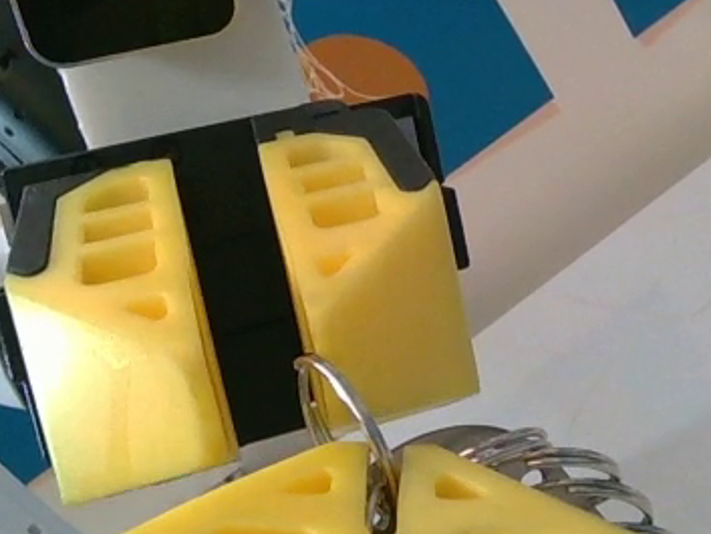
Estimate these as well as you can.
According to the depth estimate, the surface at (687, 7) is 0.814 m from the camera.
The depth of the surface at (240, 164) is 0.163 m.
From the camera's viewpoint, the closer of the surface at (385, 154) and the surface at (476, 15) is the surface at (385, 154).
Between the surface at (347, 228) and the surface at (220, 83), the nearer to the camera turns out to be the surface at (347, 228).
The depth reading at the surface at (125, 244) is 0.118 m.
